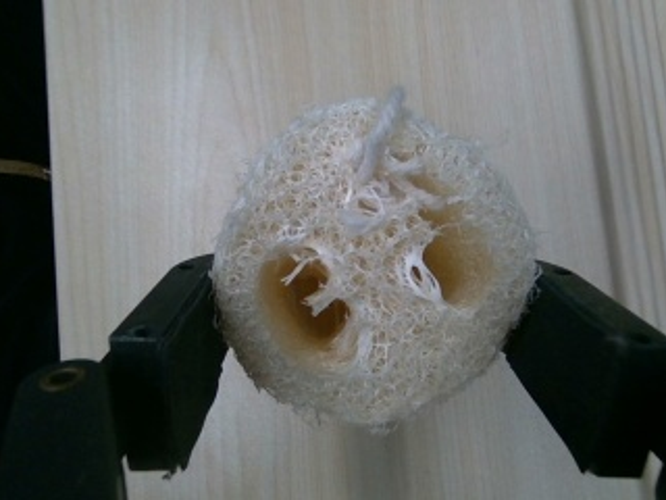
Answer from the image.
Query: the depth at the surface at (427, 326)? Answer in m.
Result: around 0.072 meters
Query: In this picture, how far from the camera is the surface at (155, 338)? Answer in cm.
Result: around 6.3 centimeters
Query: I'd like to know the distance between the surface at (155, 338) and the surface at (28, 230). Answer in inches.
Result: around 10.7 inches
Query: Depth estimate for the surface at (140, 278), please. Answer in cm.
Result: around 17.3 centimeters
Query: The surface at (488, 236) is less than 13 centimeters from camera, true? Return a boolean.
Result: true
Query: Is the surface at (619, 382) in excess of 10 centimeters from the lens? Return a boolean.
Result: false
